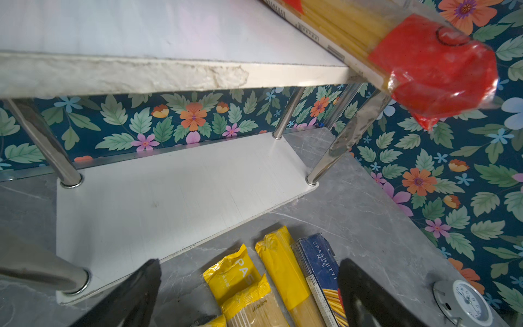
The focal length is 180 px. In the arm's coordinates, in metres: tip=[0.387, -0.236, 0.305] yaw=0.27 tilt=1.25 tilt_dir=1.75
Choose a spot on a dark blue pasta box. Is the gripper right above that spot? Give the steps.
Dark blue pasta box: at (311, 249)
Spot straight below the gripper: (206, 324)
Offset right in the picture ≈ 0.187 m
Offset up in the picture ≈ 0.109 m
Picture right, in the arm's axes = (cos(yaw), sin(yaw)) = (cos(0.27), sin(0.27)) = (0.964, 0.267)
Picture up, in the arm's axes = (-sin(yaw), cos(yaw)) = (-0.267, 0.964)
Move = offset right · picture right + offset up · picture up = 0.187 · (0.964, 0.267) + 0.109 · (-0.267, 0.964) = (0.151, 0.155) m
New position = tip + move = (0.387, -0.236) + (0.151, 0.155) = (0.538, -0.081) m
Length of the move = √(0.151² + 0.155²) = 0.216 m
Lined up (within 0.02 m)? 0.216 ≥ 0.02, so no
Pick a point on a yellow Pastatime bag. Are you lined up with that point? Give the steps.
Yellow Pastatime bag: at (233, 274)
Spot straight below the gripper: (206, 324)
Offset right in the picture ≈ 0.041 m
Offset up in the picture ≈ 0.071 m
Picture right, in the arm's axes = (cos(yaw), sin(yaw)) = (cos(0.27), sin(0.27)) = (0.964, 0.267)
Picture up, in the arm's axes = (-sin(yaw), cos(yaw)) = (-0.267, 0.964)
Move = offset right · picture right + offset up · picture up = 0.041 · (0.964, 0.267) + 0.071 · (-0.267, 0.964) = (0.021, 0.079) m
New position = tip + move = (0.387, -0.236) + (0.021, 0.079) = (0.408, -0.157) m
Length of the move = √(0.021² + 0.079²) = 0.082 m
Lined up (within 0.02 m)? 0.082 ≥ 0.02, so no
